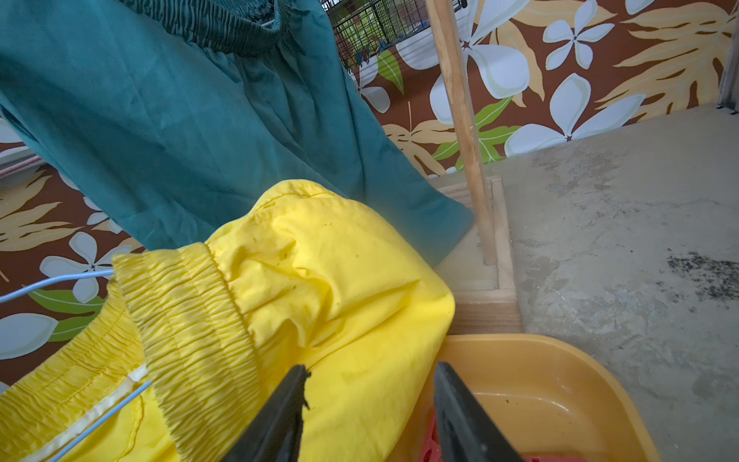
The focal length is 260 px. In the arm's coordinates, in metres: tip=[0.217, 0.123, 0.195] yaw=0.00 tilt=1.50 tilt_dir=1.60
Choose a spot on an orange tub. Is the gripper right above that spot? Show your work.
Orange tub: pixel (560, 408)
Spot straight below the gripper: below the picture
Error right in the picture ≈ 0.089 m
Error up in the picture ≈ 0.056 m
Picture right, in the arm's axes = (cos(yaw), sin(yaw)) = (cos(0.00), sin(0.00)) = (1.000, 0.000)
Picture up, in the arm's axes = (-sin(yaw), cos(yaw)) = (0.000, 1.000)
Move = error right × picture right + error up × picture up = 0.089 × (1.000, 0.000) + 0.056 × (0.000, 1.000) = (0.089, 0.056) m
Target = tip + move = (0.217, 0.123) + (0.089, 0.056) = (0.306, 0.179) m
Length of the move = √(0.089² + 0.056²) = 0.105 m
Lined up (within 0.02 m)? 0.105 ≥ 0.02, so no
